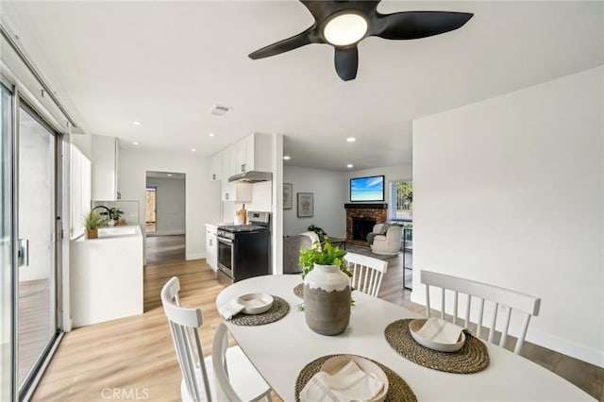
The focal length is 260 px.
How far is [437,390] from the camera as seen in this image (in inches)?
32.5

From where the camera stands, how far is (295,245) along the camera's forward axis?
14.5 feet

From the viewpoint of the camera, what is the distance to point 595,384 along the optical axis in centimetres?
190

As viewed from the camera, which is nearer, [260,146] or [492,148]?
[492,148]

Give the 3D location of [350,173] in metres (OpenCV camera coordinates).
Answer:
(1.72, -0.98, 9.02)

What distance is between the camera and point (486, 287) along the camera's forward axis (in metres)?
1.38

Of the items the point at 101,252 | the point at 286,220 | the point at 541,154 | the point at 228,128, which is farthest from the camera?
the point at 286,220

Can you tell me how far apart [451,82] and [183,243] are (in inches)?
311

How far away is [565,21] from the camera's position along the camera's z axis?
5.01 feet

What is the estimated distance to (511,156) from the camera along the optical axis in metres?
2.54

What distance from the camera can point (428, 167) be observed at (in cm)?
322

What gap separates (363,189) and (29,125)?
7769mm

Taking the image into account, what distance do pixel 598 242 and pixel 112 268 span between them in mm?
4702

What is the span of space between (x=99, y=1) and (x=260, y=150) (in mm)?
2686

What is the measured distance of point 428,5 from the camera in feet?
4.63

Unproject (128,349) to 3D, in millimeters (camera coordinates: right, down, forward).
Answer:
(-1573, 1350, 2320)

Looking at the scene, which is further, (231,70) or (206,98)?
(206,98)

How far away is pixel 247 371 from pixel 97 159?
450 centimetres

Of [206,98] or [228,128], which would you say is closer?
[206,98]

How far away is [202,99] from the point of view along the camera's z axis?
2648 millimetres

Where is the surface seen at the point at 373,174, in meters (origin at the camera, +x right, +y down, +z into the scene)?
(2.31, -0.87, 8.30)

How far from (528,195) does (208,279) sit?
440 cm

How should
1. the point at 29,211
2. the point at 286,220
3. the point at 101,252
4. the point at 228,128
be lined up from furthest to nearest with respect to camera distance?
the point at 286,220, the point at 228,128, the point at 101,252, the point at 29,211
